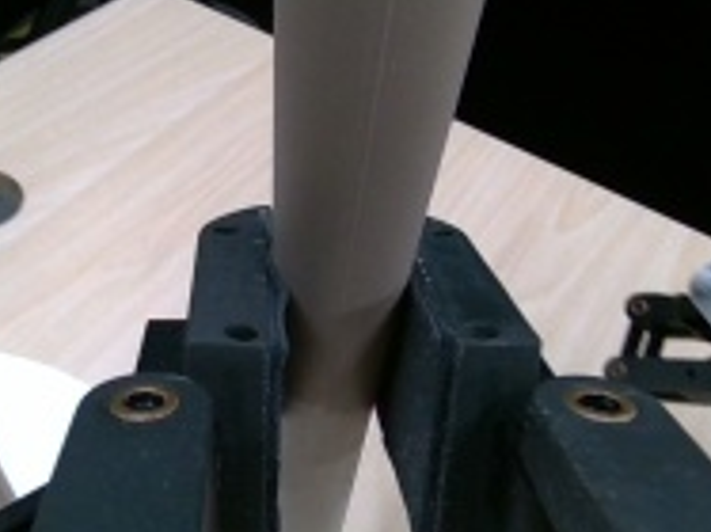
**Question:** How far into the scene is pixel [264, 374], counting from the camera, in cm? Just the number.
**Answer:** 8.2

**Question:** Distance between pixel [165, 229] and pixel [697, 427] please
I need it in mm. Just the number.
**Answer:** 282

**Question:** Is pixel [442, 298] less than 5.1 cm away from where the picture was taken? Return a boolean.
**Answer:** false

